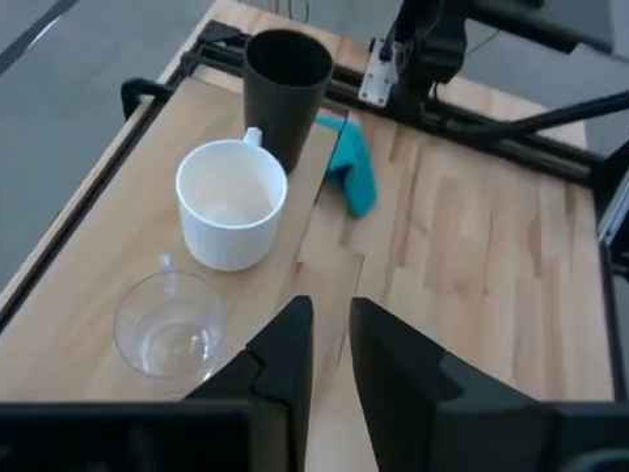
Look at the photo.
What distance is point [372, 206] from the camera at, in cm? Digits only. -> 65.0
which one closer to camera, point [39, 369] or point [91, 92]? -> point [39, 369]
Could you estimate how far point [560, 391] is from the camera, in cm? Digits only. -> 55.8
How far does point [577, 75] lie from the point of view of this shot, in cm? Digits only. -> 242.2
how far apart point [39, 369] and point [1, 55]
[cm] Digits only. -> 198.8
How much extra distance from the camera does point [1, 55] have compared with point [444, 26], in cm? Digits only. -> 109.6
